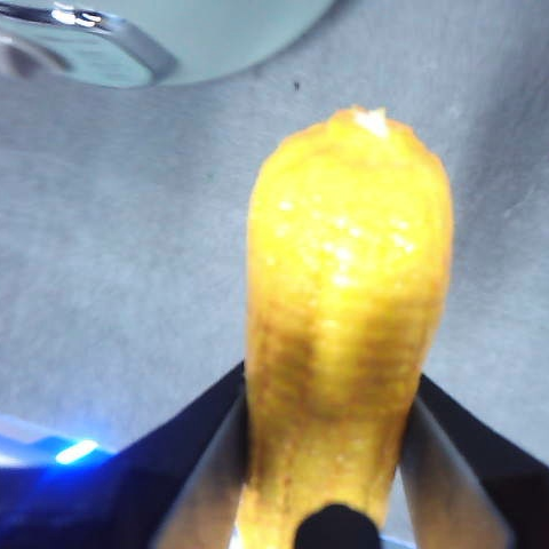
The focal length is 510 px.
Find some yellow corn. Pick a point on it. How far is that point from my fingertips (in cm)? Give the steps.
Where the fingertips would meet: pixel (330, 372), depth ≈ 13.4 cm
Yellow corn: pixel (350, 220), depth ≈ 8.7 cm
Forward = object depth − fingertip depth = 8.7 − 13.4 = -4.7 cm
Right of the fingertips ≈ 0.4 cm
Down from the fingertips ≈ -3.5 cm
Distance = √(forward² + right² + down²) = √((-4.7)² + 0.4² + (-3.5)²) = 5.9 cm
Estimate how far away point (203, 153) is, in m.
0.326
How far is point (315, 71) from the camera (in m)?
0.315
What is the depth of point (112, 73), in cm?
25.3
